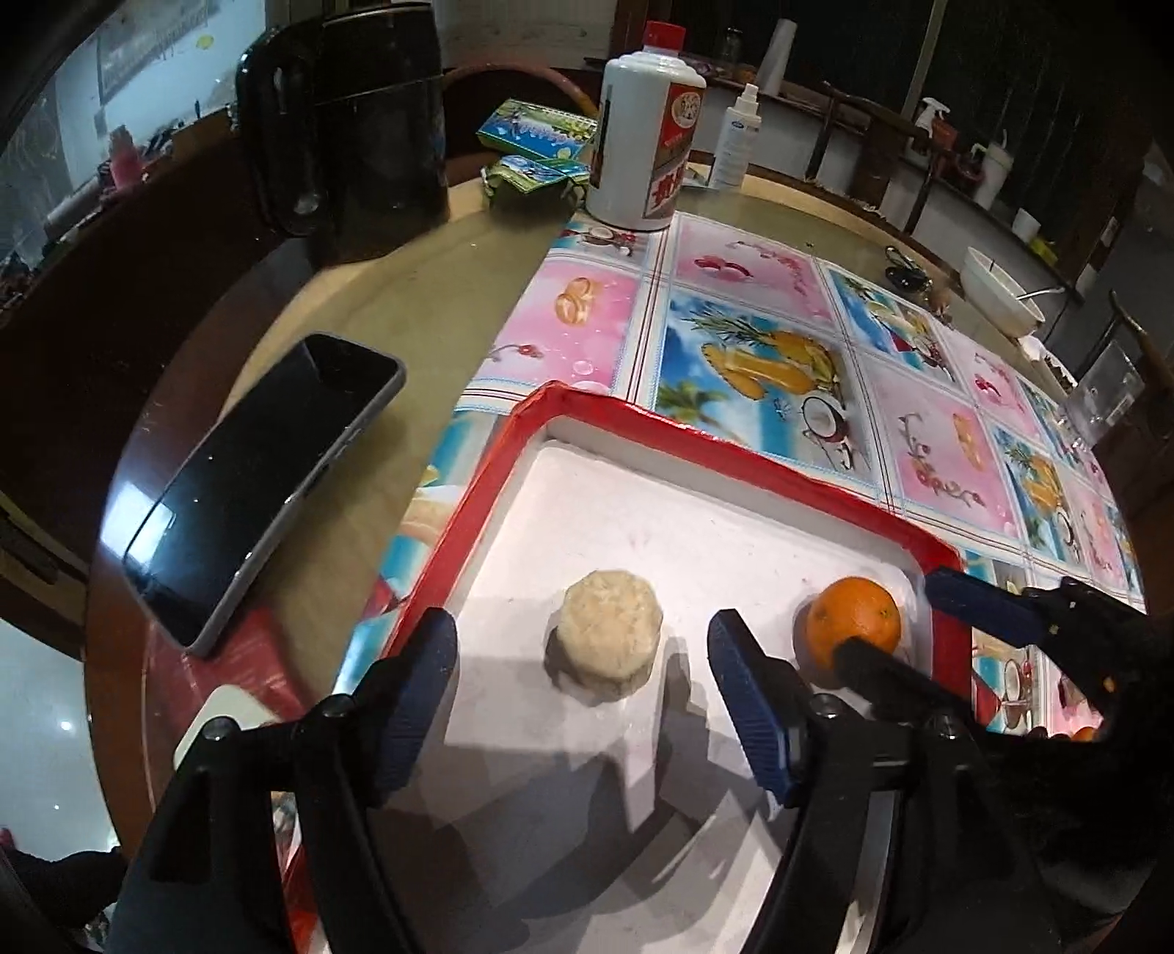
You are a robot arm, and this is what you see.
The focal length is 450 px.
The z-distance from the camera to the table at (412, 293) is 27.4 cm.
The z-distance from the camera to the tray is 13.7 cm.
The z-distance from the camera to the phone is 15.5 cm.
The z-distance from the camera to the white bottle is 24.6 cm.
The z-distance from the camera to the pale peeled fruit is 11.2 cm.
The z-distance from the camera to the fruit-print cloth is 24.5 cm.
